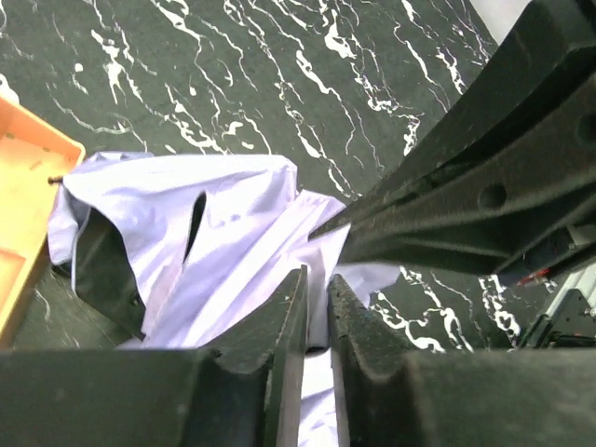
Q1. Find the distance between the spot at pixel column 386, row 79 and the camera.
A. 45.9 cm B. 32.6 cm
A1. A.

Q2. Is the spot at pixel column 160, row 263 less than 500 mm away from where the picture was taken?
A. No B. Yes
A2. B.

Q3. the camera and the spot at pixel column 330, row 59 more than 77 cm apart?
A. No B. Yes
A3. A.

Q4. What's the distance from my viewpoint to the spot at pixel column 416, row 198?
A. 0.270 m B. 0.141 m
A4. B.

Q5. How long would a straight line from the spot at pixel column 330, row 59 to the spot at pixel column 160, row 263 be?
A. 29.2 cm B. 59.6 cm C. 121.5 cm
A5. A.

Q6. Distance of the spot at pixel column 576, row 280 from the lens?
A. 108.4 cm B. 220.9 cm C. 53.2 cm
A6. C.

